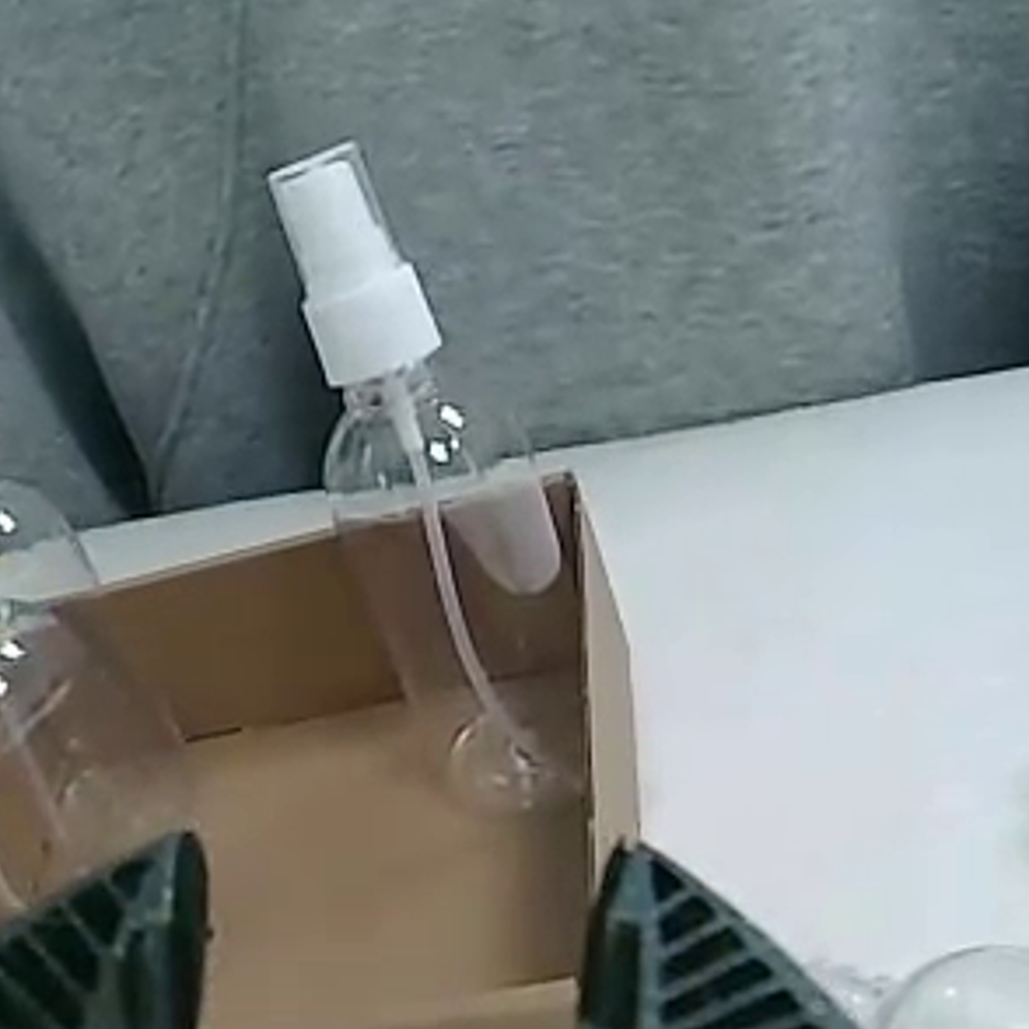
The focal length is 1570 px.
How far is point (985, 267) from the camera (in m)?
0.476
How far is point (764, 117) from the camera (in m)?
0.439
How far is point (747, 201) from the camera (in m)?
0.458
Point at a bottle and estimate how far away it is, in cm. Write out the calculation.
Location: (460, 558)
Opposite edges: (332, 517), (527, 446)
Size in the image = √((527 − 332)² + (517 − 446)²) = 208 px
True size ≈ 4.7 cm
Distance = focal length × true size / size in the image = 1570 × 4.7 / 208 = 35.5 cm
